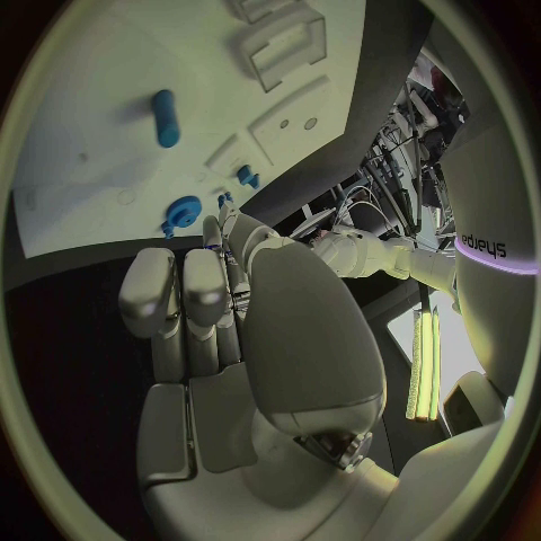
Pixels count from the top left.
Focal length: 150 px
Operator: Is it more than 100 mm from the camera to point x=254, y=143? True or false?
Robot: True
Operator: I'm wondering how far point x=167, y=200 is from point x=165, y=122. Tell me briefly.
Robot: Point x=165, y=122 and point x=167, y=200 sit about 140 mm from each other.
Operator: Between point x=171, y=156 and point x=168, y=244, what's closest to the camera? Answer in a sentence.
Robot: From the camera's viewpoint, the closer of point x=171, y=156 and point x=168, y=244 is point x=171, y=156.
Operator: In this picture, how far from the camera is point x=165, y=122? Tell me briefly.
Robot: The depth at point x=165, y=122 is 64 mm.
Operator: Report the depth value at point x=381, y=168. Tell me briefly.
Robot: The camera sees point x=381, y=168 at a depth of 631 mm.
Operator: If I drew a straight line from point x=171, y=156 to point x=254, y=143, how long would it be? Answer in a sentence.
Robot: Measured in 3D, the distance from point x=171, y=156 to point x=254, y=143 is 109 mm.
